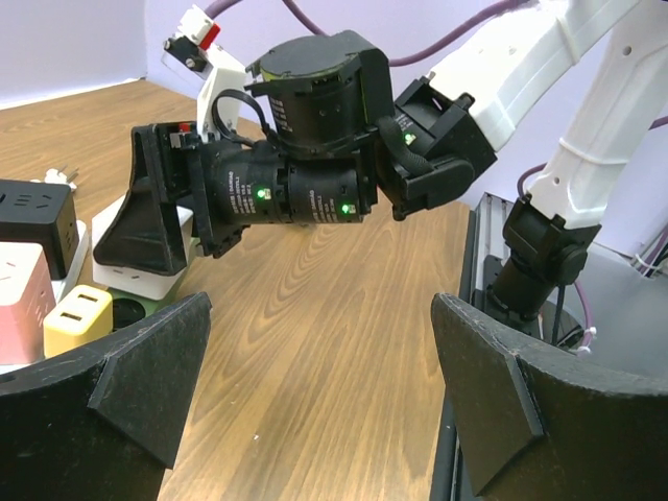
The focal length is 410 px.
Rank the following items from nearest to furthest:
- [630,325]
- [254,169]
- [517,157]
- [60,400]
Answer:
[60,400]
[254,169]
[630,325]
[517,157]

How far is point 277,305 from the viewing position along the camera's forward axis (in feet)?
1.386

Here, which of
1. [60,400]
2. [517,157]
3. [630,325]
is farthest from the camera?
[517,157]

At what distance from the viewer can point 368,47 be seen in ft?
0.745

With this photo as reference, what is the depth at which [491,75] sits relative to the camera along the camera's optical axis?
10.62 inches

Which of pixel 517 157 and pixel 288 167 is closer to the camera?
pixel 288 167

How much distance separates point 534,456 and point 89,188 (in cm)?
55.7

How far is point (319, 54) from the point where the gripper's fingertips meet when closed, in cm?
15.2

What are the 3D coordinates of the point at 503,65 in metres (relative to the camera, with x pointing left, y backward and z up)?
(-0.110, -0.267, 0.126)

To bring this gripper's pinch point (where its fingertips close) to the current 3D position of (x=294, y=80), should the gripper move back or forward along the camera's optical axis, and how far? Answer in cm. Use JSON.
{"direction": "forward", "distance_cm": 6.7}

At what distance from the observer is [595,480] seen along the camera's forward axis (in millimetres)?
61

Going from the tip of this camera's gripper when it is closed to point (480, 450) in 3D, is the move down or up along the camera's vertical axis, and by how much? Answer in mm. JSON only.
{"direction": "down", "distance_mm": 32}

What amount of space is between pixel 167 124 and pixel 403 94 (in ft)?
0.549

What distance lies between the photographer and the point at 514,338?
0.096 metres

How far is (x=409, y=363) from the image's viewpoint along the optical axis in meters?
0.405

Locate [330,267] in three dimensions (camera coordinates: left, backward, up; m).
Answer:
(0.008, -0.496, -0.014)

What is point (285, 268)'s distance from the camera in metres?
0.472

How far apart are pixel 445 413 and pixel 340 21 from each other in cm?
64.2

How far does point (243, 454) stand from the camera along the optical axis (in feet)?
0.967

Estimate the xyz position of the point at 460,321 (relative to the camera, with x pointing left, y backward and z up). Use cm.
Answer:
(-3.5, -11.6, -1.9)

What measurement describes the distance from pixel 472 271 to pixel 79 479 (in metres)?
0.545

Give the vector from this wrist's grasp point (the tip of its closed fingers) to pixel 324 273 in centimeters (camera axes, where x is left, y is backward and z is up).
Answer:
(0.9, -33.4, -0.5)

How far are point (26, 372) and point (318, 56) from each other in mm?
206

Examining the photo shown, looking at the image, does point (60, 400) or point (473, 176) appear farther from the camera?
point (473, 176)

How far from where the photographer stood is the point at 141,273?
12.56 inches

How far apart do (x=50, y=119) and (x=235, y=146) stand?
0.486 metres

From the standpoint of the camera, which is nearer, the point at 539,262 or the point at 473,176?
the point at 473,176
